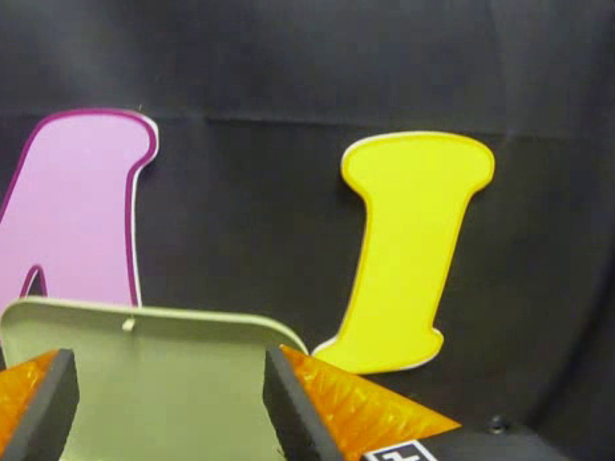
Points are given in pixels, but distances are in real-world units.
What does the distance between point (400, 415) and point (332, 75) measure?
1.074 ft

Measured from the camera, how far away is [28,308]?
197 mm

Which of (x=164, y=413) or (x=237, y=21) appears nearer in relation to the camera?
(x=164, y=413)

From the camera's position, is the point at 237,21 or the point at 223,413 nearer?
the point at 223,413

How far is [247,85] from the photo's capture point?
1.138ft

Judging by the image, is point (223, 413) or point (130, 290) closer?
point (223, 413)

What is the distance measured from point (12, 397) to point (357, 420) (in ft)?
0.32

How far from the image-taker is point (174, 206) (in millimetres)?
363

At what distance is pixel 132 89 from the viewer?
32.8 cm

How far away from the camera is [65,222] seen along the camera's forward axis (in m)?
0.34

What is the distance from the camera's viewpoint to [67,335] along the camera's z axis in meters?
0.20

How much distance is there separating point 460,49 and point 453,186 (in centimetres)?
15.2

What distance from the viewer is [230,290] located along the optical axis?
398 millimetres

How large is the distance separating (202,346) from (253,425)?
7.0 centimetres

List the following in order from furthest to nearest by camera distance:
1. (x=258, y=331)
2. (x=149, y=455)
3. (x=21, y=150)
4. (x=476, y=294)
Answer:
1. (x=476, y=294)
2. (x=21, y=150)
3. (x=149, y=455)
4. (x=258, y=331)

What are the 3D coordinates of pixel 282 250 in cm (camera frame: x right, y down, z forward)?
(-2.3, 2.1, 39.5)

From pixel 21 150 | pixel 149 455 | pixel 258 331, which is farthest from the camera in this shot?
pixel 21 150

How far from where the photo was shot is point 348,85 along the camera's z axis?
364 millimetres

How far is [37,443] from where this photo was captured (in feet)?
0.27

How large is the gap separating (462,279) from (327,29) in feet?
1.04

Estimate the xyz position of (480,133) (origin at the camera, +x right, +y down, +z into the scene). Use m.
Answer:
(0.183, -0.100, 0.402)

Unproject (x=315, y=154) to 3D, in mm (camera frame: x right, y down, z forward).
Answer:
(9, -75, 374)

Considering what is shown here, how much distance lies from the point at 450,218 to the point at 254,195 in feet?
0.66
